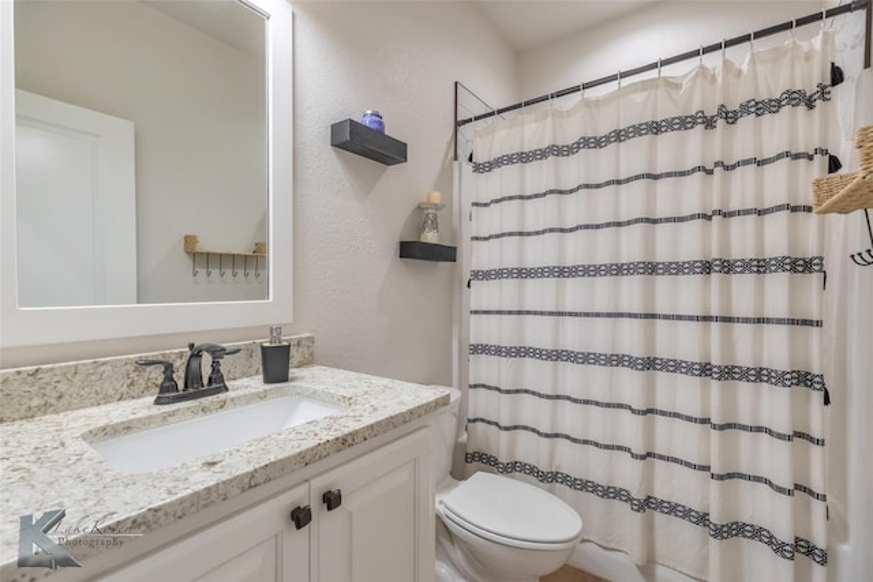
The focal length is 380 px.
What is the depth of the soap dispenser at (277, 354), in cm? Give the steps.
Edges: (274, 326), (277, 383)
Real size ≈ 15.9 cm
Apparent size = √((277 - 274)² + (383 - 326)²) = 57 px
Depth = focal length · real size / apparent size = 380 · 15.9 / 57 = 106.0 cm
